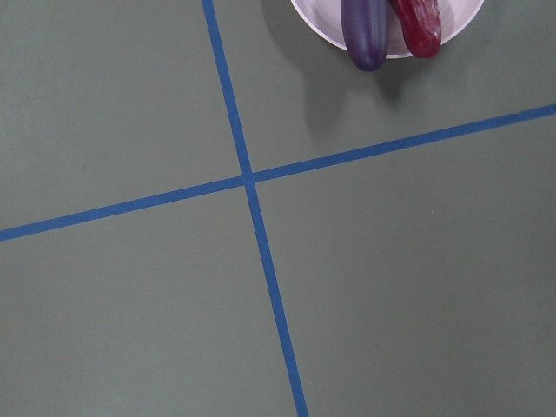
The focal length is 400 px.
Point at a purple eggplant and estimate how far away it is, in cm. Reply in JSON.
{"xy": [363, 16], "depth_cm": 33.5}
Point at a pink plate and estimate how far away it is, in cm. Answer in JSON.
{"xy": [319, 13], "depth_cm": 38.1}
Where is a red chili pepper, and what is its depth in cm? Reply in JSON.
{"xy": [418, 15], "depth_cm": 34.5}
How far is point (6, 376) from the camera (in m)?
0.380
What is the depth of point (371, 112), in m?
0.386
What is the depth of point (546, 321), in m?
0.384
